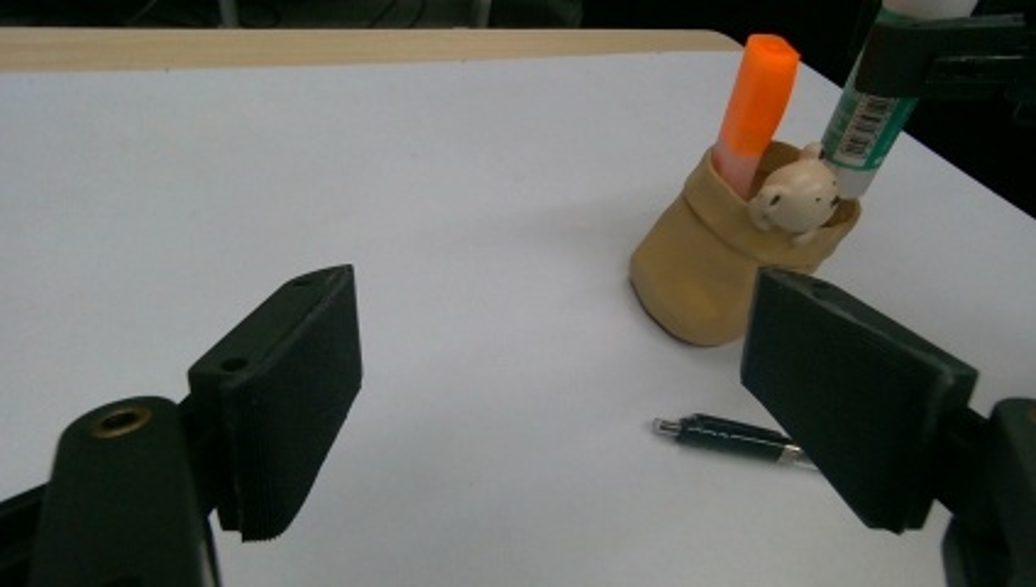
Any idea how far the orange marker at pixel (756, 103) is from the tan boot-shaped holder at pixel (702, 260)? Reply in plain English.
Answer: Straight-line distance, the orange marker at pixel (756, 103) to the tan boot-shaped holder at pixel (702, 260): 6.7 centimeters.
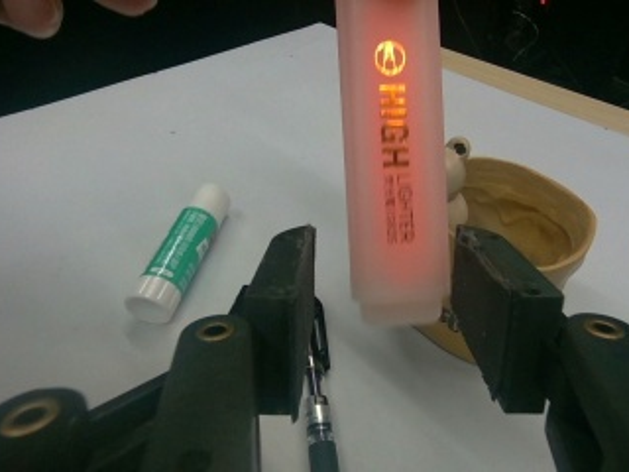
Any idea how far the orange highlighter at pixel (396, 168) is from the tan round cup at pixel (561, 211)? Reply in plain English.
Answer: Straight-line distance, the orange highlighter at pixel (396, 168) to the tan round cup at pixel (561, 211): 13.0 centimeters.
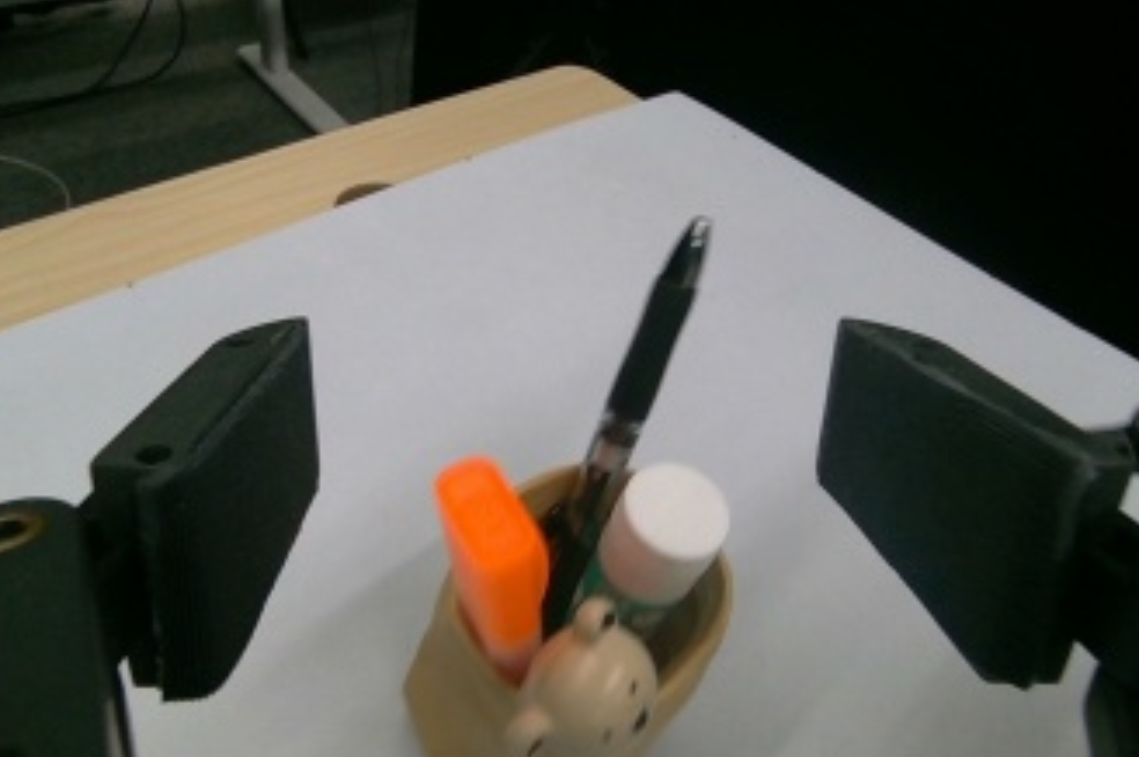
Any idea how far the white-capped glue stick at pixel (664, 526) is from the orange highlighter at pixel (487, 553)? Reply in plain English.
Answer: Straight-line distance, the white-capped glue stick at pixel (664, 526) to the orange highlighter at pixel (487, 553): 4.7 centimeters.
